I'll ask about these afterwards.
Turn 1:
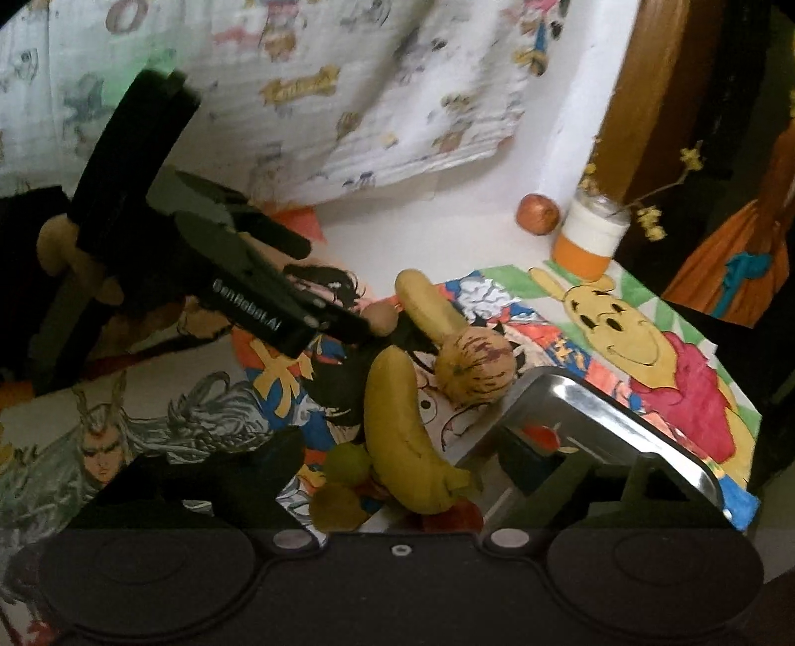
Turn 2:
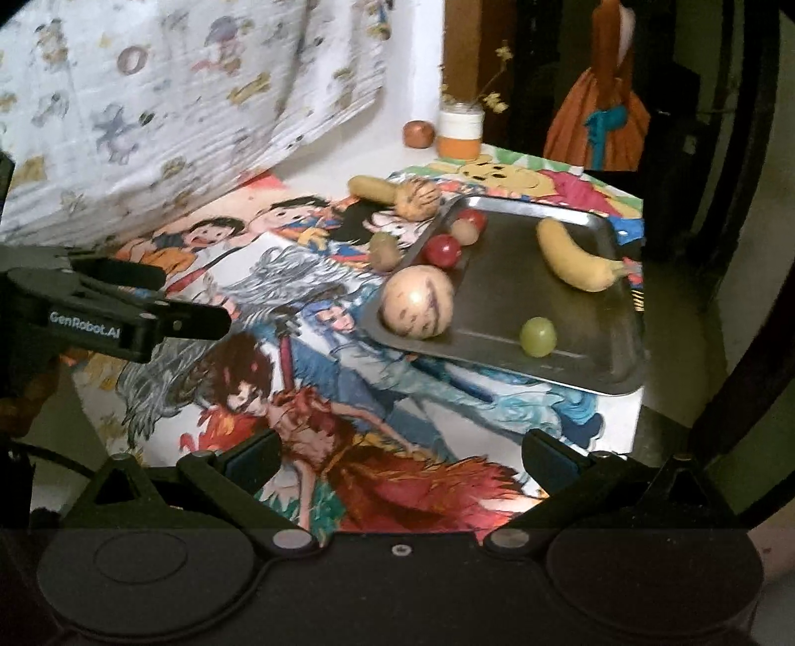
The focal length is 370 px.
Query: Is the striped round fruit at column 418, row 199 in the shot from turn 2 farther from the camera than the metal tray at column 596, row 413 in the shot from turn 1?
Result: yes
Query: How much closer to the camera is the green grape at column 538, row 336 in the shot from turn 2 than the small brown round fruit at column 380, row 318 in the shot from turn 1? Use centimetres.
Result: 4.3 cm
